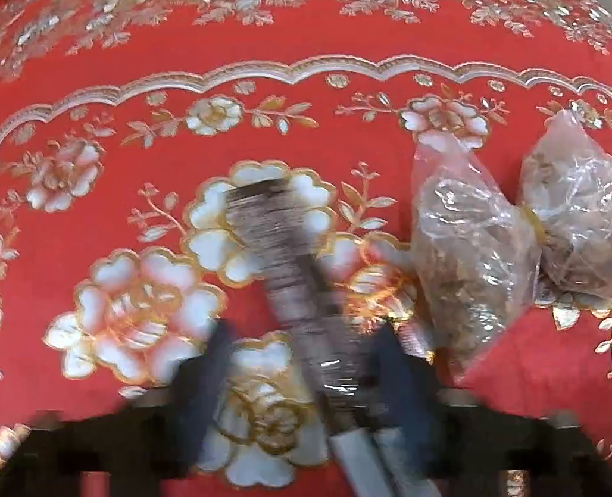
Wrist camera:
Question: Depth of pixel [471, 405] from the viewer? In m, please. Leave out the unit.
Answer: 0.079

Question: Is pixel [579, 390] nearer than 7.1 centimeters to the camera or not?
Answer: No

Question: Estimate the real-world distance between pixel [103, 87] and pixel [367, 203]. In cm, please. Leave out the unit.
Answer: 17.3

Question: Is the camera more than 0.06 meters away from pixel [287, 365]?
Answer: Yes

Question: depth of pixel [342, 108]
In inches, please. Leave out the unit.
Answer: 6.9

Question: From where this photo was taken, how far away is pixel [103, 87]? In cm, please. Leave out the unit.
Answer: 18.6

